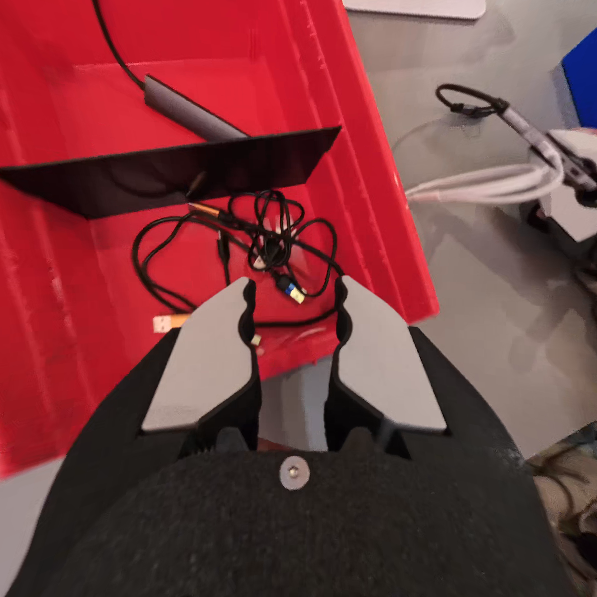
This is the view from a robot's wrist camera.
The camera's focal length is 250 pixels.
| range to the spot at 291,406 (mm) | 223 |
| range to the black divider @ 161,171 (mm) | 162 |
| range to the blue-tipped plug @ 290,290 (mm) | 221 |
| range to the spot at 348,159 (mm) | 176 |
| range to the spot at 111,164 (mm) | 143 |
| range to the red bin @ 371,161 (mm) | 159 |
